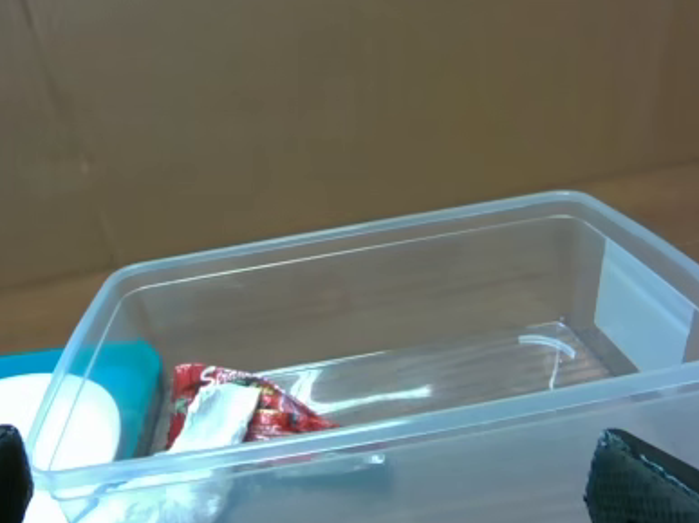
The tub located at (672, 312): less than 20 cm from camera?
No.
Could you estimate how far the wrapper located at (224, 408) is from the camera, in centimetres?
33.1
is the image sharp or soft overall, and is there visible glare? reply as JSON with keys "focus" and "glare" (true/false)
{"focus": "soft", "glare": true}
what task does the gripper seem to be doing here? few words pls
Picking or placing items at a bin
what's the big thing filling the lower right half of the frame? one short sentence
It's a clear, open-topped plastic bin.
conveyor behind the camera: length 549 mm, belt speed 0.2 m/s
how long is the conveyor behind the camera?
549 mm
